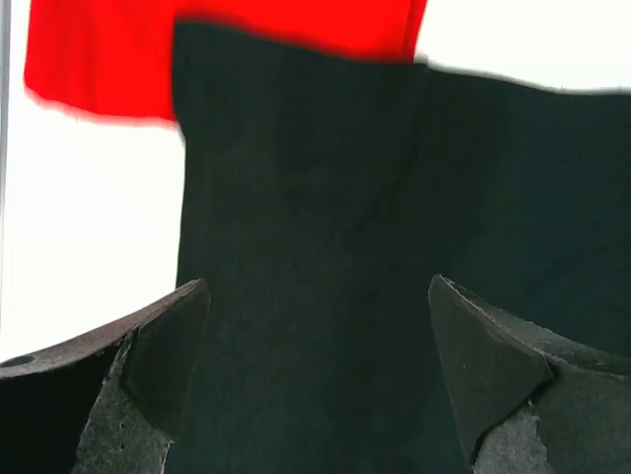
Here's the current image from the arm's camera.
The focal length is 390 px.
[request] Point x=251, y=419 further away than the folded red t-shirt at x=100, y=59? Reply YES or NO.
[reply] YES
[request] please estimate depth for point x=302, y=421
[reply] Around 34.2 cm
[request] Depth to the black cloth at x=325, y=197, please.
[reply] Around 29.4 cm
